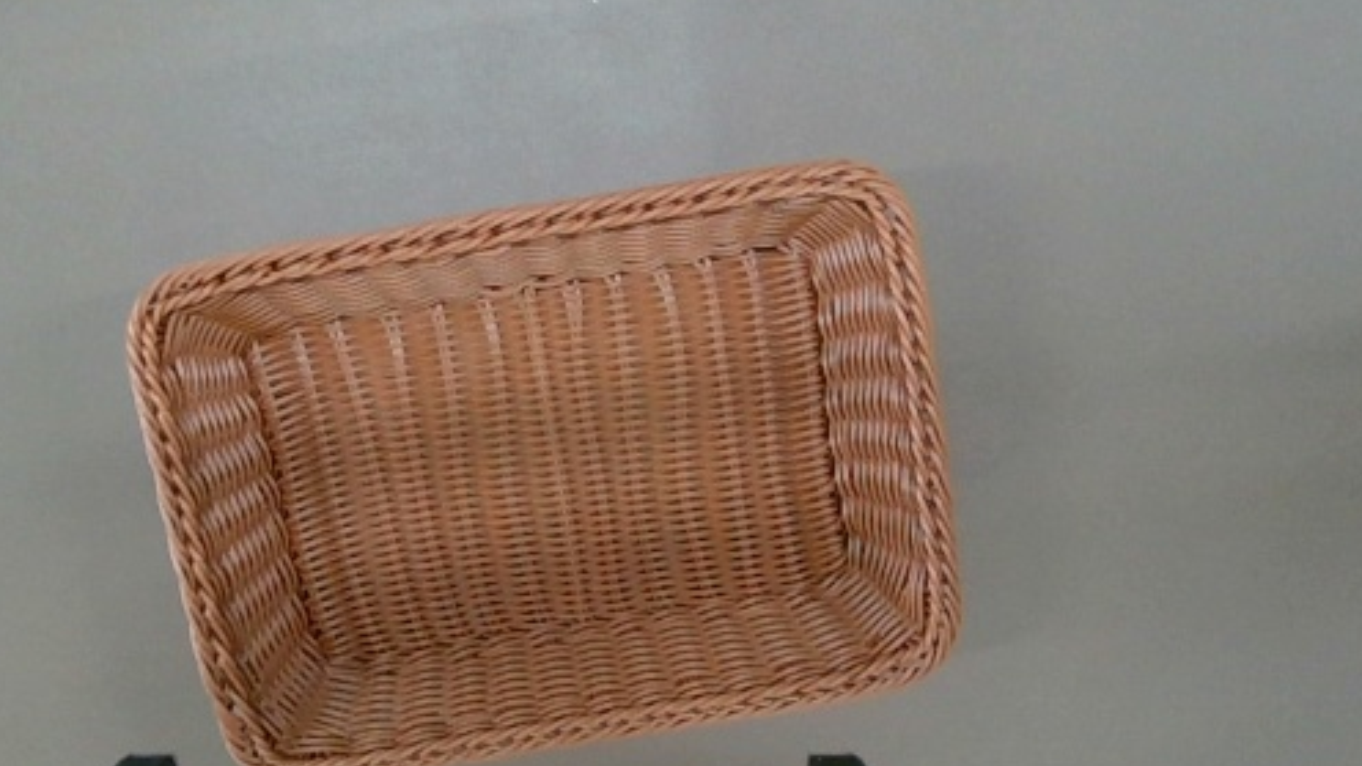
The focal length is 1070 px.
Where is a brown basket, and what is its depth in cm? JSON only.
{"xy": [569, 473], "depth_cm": 49.5}
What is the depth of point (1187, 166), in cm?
48.7
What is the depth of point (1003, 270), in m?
0.492
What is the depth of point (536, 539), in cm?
50.0
